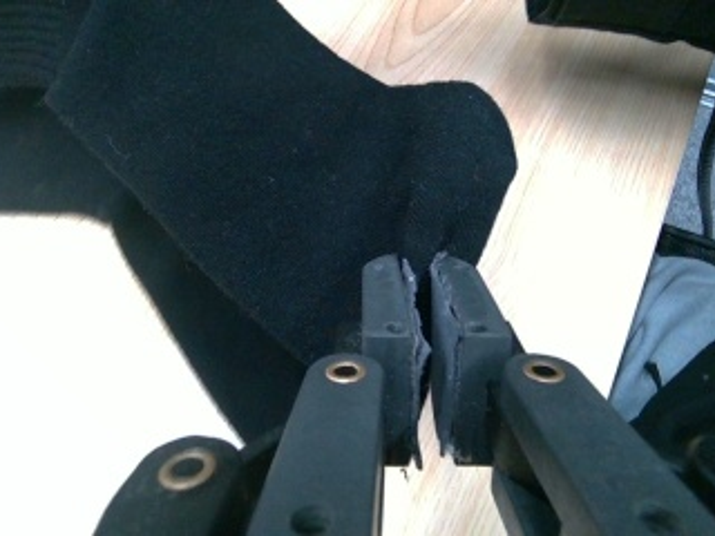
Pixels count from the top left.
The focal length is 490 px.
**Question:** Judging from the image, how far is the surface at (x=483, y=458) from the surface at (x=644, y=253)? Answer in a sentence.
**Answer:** A string stretched from the surface at (x=483, y=458) to the surface at (x=644, y=253) would measure 13.9 cm.

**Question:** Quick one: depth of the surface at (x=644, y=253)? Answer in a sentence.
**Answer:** The image puts the surface at (x=644, y=253) at a depth of 18.0 cm.

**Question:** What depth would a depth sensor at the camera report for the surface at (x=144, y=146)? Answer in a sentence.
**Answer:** Looking through the camera, the surface at (x=144, y=146) is about 13.5 cm away.

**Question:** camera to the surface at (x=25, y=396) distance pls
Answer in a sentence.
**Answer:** The distance between the lens and the surface at (x=25, y=396) is 16.3 cm.

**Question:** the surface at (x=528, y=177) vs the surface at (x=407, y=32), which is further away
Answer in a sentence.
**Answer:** Of the surface at (x=528, y=177) and the surface at (x=407, y=32), the camera is farther from the surface at (x=407, y=32).

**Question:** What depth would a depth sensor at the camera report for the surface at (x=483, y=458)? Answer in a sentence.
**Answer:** The distance between the lens and the surface at (x=483, y=458) is 7.9 cm.

